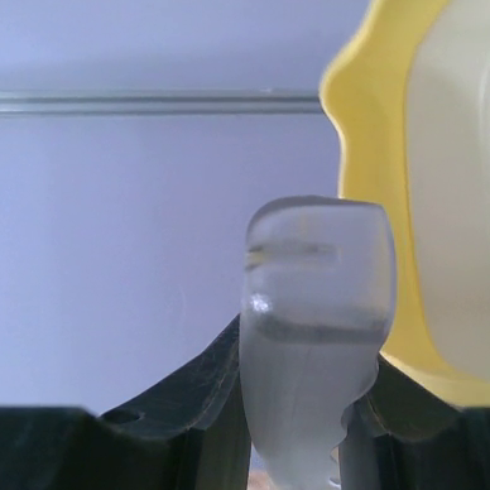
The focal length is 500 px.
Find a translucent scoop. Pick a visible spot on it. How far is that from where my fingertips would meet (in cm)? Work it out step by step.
Where the fingertips would meet: pixel (295, 324), depth ≈ 14.9 cm
Translucent scoop: pixel (318, 299), depth ≈ 8.6 cm
Forward = object depth - fingertip depth = 8.6 - 14.9 = -6.3 cm
Right of the fingertips ≈ 0.5 cm
Down from the fingertips ≈ -1.2 cm
Straight-line distance = √(forward² + right² + down²) = √((-6.3)² + 0.5² + (-1.2)²) = 6.4 cm
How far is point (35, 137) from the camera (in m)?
0.732
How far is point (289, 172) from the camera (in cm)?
80.7
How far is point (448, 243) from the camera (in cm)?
43.1
